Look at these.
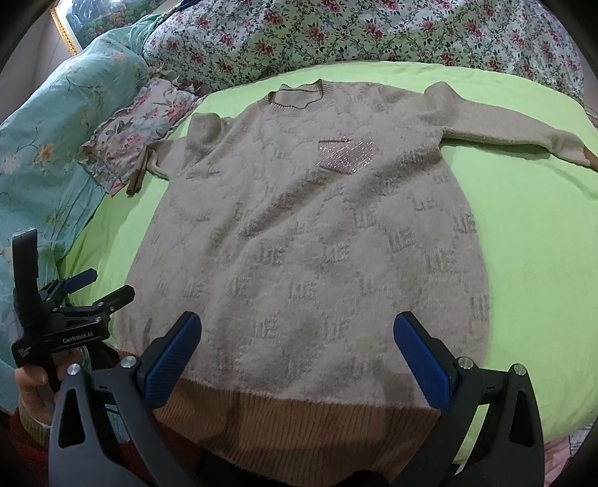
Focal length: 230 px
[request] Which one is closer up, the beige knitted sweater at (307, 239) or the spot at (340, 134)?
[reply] beige knitted sweater at (307, 239)
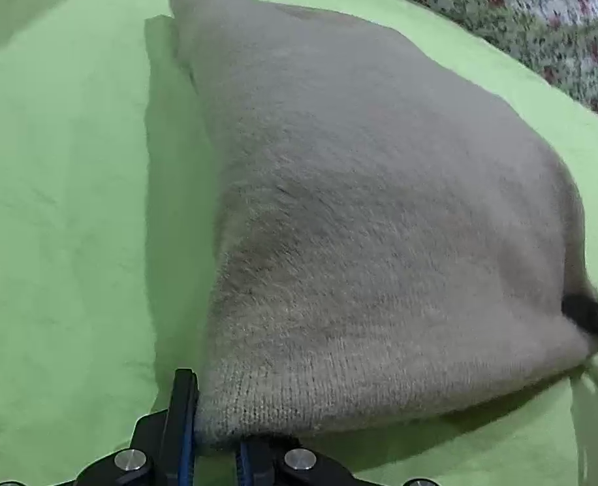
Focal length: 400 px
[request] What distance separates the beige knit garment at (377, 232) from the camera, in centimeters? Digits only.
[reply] 11.9
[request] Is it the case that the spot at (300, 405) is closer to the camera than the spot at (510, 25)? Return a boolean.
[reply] true
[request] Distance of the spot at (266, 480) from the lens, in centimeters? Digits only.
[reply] 7.0
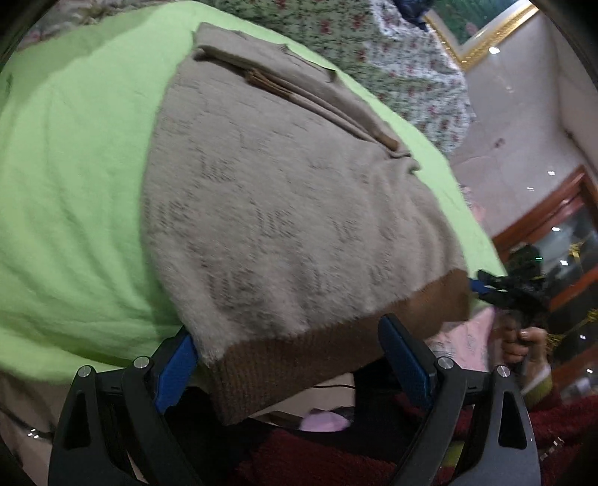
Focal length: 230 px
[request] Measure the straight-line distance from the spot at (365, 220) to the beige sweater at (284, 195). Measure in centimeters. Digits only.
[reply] 8.8
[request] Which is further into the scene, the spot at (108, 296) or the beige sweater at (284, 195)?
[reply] beige sweater at (284, 195)
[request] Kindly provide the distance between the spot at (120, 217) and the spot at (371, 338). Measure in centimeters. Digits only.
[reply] 18.7
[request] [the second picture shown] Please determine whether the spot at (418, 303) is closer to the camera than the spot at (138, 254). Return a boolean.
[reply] true
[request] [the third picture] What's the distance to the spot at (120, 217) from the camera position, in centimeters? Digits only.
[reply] 9.4
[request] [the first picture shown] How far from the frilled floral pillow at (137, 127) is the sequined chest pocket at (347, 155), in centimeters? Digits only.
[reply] 63.6
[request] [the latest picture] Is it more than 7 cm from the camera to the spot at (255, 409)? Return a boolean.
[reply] true
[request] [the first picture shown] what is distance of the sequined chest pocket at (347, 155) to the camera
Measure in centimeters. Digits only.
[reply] 27.6
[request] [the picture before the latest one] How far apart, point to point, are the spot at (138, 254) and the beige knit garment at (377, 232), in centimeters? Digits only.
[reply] 8.9
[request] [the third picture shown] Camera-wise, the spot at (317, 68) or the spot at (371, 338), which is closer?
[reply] spot at (371, 338)
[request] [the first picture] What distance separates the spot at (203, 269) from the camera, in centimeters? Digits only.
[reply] 25.2
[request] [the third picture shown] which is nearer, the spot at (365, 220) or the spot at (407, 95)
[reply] spot at (365, 220)
